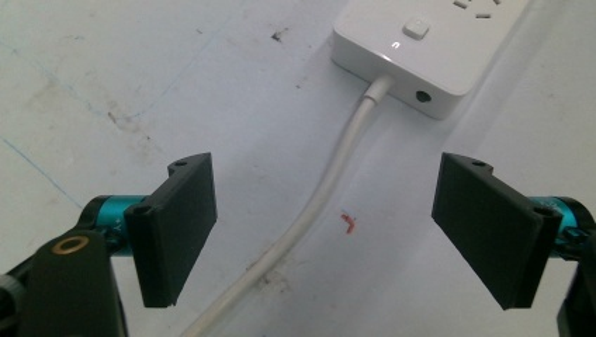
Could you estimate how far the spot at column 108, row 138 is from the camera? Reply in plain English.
Depth: 20.4 cm.
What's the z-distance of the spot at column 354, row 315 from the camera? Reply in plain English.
It's roughly 16.0 cm from the lens.
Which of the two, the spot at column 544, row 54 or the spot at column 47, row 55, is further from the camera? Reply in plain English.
The spot at column 47, row 55 lies farther out.
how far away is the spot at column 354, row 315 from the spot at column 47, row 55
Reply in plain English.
Close to 28.2 cm.
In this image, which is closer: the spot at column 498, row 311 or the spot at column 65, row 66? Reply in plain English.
That's the spot at column 498, row 311.
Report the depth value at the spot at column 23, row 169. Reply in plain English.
Approximately 20.4 cm.
